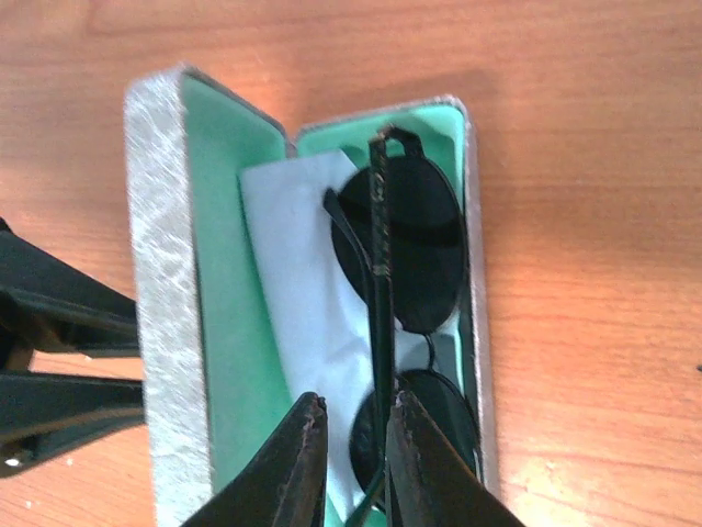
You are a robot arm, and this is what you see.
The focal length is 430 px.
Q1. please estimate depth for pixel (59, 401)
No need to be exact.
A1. It's about 5 inches away.

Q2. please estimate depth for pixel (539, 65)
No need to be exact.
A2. It's about 5 inches away.

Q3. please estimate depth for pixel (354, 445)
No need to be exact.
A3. It's about 6 inches away.

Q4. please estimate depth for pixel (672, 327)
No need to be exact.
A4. It's about 5 inches away.

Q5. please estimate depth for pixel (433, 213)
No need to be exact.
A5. It's about 5 inches away.

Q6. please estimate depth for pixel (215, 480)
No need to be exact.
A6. It's about 4 inches away.

